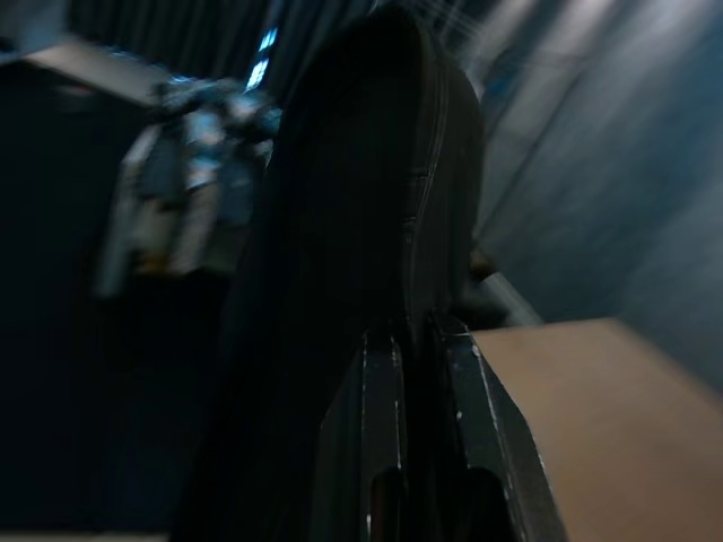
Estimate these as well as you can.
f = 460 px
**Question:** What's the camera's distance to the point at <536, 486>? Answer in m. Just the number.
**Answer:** 0.062

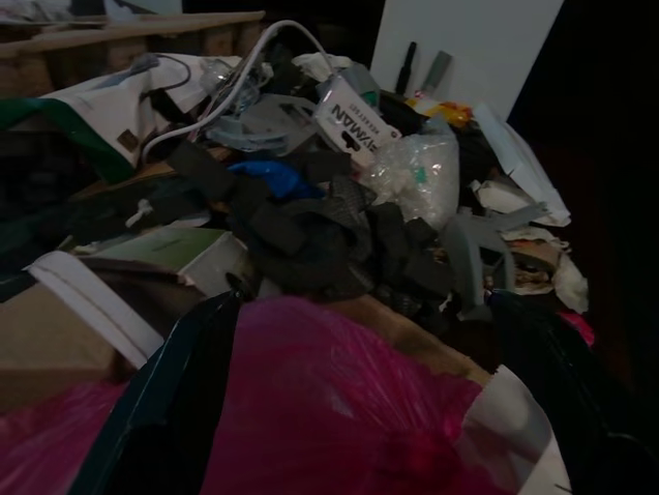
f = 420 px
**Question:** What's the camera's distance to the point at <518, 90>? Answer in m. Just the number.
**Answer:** 0.724

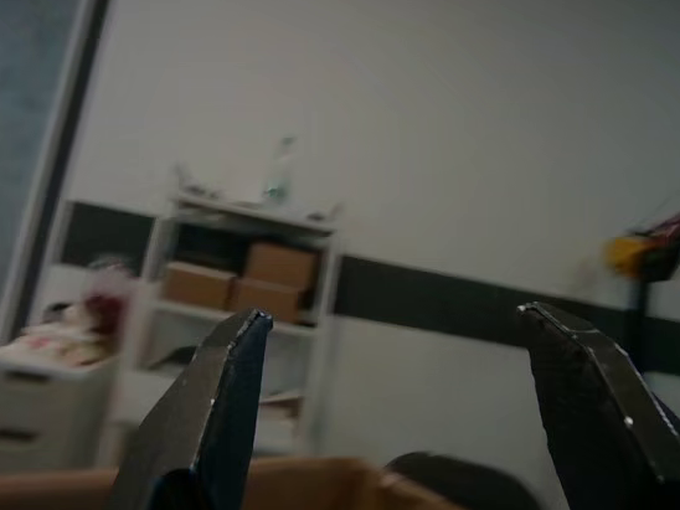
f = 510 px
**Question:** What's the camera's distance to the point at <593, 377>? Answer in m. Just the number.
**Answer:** 0.078

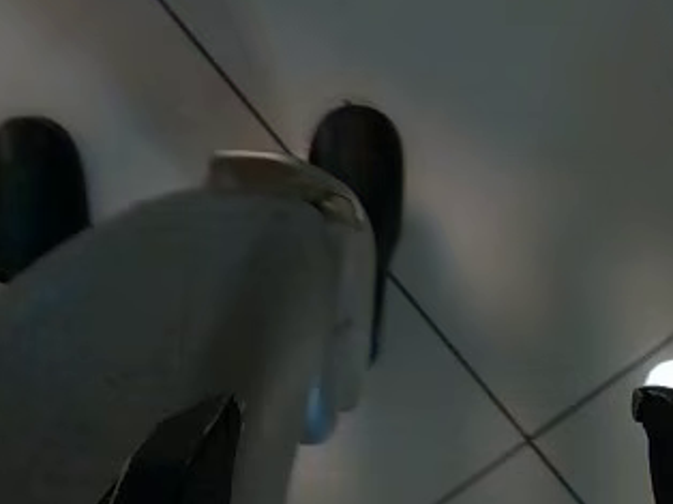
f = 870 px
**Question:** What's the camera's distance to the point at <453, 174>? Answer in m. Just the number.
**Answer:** 0.609

